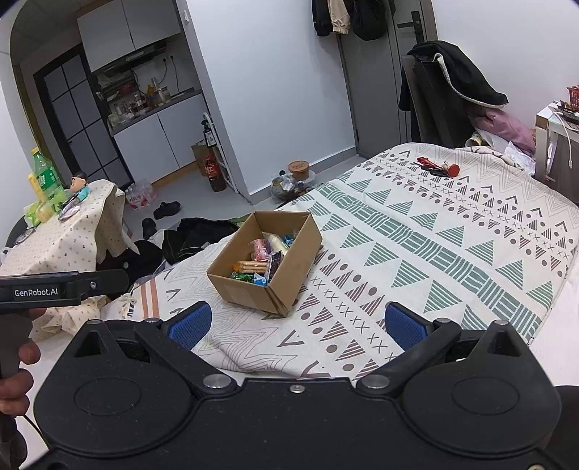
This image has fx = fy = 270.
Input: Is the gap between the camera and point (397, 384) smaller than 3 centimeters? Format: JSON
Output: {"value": false}
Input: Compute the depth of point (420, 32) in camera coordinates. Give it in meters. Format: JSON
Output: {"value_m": 0.980}
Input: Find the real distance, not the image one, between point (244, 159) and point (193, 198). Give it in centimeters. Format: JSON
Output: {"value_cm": 70.1}
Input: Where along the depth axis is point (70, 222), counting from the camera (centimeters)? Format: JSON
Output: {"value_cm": 52.9}
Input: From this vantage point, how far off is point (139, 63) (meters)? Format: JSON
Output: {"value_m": 2.092}
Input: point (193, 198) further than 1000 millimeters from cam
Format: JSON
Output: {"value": true}
